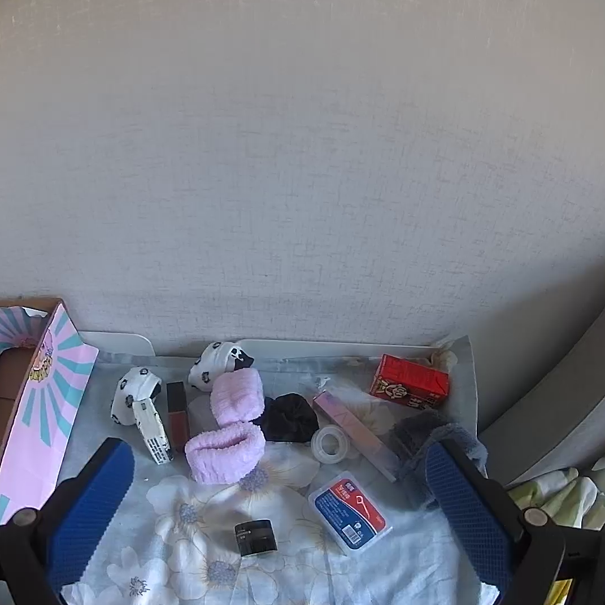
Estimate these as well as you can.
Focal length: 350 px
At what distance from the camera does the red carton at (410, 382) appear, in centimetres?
38.2 cm
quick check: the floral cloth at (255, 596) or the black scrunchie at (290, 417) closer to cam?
the floral cloth
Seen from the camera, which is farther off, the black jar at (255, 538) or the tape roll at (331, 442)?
the tape roll
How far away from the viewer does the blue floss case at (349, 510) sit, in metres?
0.292 m
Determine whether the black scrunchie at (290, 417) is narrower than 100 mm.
yes
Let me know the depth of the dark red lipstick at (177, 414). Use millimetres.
367 mm
